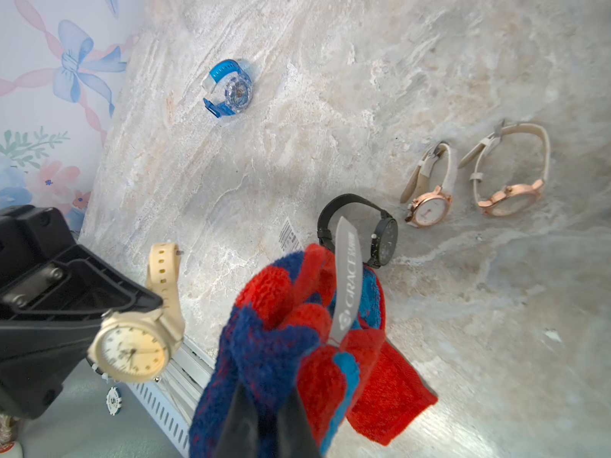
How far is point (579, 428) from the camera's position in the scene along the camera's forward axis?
19.6 cm

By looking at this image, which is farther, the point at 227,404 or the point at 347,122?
the point at 347,122

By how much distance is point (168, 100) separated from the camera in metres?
0.433

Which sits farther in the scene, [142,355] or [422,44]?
[422,44]

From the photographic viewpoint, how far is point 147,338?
10.6cm

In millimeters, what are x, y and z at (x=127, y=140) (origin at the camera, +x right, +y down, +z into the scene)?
(-359, -167, 476)

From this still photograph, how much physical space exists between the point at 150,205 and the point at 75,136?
306 mm

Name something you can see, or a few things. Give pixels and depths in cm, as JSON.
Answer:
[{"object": "rose-gold watch", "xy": [429, 208], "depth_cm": 23.2}]

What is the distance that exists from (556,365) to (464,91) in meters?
0.210

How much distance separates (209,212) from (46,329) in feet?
0.859

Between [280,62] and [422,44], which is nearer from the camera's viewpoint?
[422,44]

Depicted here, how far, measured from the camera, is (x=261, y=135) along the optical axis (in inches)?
13.23

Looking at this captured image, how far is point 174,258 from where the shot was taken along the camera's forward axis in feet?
0.483

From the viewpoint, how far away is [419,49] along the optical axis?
0.876ft

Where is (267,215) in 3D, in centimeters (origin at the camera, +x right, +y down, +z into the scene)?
(-4.9, -1.6, 31.7)

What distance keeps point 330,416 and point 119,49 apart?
2.562 feet

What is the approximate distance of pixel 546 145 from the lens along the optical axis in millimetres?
205

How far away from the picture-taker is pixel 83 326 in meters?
0.112
